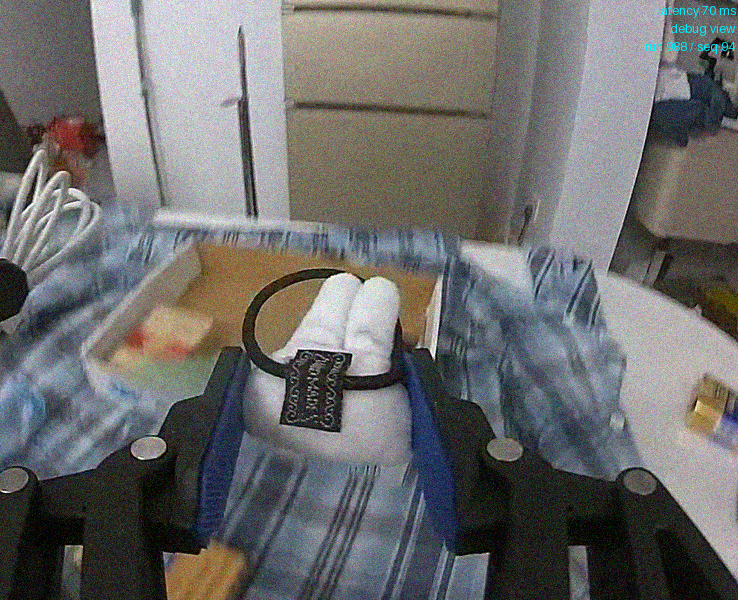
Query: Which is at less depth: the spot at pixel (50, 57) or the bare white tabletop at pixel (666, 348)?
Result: The bare white tabletop at pixel (666, 348).
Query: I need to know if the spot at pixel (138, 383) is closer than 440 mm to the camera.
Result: Yes.
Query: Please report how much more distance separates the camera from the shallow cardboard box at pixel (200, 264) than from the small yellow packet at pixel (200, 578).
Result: About 242 mm.
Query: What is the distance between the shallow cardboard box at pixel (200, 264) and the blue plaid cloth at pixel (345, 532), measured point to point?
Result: About 302 mm.
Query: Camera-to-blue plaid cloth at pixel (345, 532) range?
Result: About 259 mm.
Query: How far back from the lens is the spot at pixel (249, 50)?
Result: About 1462 mm.
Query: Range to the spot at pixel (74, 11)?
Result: About 2432 mm.
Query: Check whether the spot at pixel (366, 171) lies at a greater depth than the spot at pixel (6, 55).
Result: No.
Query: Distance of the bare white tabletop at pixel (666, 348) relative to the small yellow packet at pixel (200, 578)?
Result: About 439 mm.
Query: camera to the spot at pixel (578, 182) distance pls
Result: About 1239 mm.
